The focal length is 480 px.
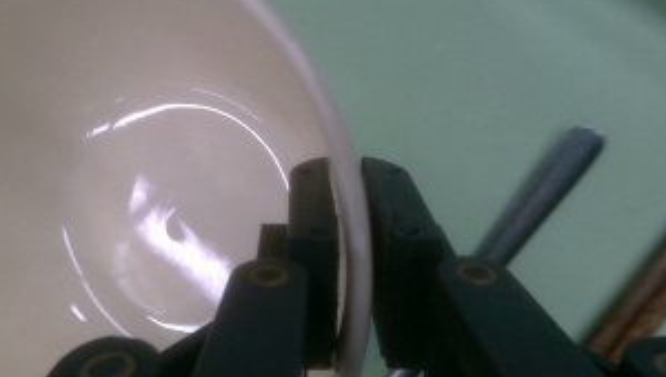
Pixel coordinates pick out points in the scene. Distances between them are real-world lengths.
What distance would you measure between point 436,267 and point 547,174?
0.069 m

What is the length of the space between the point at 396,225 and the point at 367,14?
7.7cm

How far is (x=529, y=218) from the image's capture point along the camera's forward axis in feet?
0.423

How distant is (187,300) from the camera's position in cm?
15.2

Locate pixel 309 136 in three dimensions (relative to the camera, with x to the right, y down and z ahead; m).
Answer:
(-0.006, -0.013, 0.124)

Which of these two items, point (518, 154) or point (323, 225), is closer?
point (323, 225)

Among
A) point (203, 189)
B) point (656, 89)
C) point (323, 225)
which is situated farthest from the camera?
point (203, 189)

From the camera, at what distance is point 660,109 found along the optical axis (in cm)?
12.2

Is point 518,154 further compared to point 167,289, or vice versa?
point 167,289

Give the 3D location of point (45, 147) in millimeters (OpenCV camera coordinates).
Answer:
(-96, -14, 153)

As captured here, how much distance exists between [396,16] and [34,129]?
4.68 inches

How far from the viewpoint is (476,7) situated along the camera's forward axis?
12.8 centimetres

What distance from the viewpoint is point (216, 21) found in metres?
0.113

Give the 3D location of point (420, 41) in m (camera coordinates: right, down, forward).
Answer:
(0.024, -0.040, 0.131)

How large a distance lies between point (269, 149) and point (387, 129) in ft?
0.108

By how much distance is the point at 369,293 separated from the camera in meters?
0.081

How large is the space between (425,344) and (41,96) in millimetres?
134

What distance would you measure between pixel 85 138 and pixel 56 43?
3.7cm

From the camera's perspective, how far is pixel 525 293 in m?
0.066

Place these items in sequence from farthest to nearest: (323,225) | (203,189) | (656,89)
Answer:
1. (203,189)
2. (656,89)
3. (323,225)

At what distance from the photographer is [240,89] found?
129 mm

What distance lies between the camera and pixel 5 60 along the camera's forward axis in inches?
4.99
